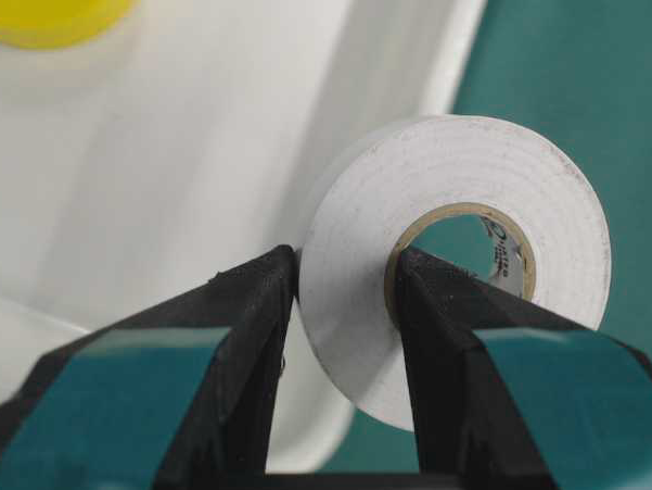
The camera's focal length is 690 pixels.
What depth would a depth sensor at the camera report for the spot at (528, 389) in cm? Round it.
7 centimeters
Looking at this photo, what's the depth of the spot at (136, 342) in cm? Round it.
8 centimeters
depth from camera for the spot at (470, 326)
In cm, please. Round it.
9 centimeters
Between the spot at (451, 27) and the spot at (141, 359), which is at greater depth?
the spot at (451, 27)
